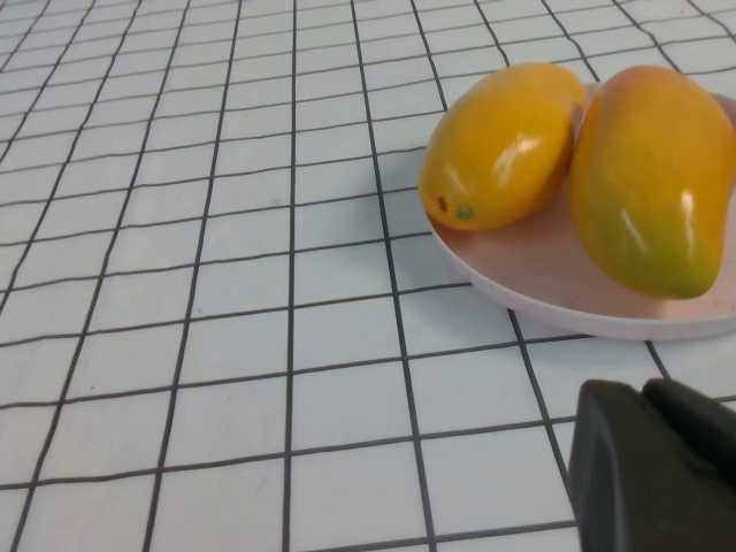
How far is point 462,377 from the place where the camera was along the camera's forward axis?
27.7 centimetres

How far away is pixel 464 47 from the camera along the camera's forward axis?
492 millimetres

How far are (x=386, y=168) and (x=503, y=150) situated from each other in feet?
0.36

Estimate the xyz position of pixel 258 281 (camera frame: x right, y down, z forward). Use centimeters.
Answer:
(-5.1, -0.2, 33.8)

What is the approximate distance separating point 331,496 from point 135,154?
288 mm

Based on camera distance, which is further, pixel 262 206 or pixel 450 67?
pixel 450 67

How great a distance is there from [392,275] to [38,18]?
1.744 feet

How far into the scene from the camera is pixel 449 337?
0.29m

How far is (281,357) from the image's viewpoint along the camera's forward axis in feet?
0.98

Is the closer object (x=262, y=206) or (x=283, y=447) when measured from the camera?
(x=283, y=447)

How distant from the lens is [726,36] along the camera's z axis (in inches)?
17.77

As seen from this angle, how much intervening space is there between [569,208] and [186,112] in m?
0.29

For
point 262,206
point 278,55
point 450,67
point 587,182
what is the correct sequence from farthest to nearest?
point 278,55 → point 450,67 → point 262,206 → point 587,182

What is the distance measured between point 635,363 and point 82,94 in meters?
0.44

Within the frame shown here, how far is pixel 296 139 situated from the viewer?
432 millimetres

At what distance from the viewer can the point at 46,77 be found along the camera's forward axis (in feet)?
1.83

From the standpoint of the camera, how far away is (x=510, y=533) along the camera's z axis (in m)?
0.23

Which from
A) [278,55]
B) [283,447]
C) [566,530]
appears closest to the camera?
[566,530]

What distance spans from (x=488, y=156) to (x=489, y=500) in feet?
0.47

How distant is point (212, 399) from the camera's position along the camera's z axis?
0.29 metres

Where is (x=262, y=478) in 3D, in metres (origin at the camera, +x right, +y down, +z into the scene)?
(-0.037, 0.071, 0.256)

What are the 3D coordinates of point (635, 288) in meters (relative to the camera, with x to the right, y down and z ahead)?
(0.107, 0.001, 0.274)

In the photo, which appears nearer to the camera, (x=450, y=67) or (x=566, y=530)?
(x=566, y=530)
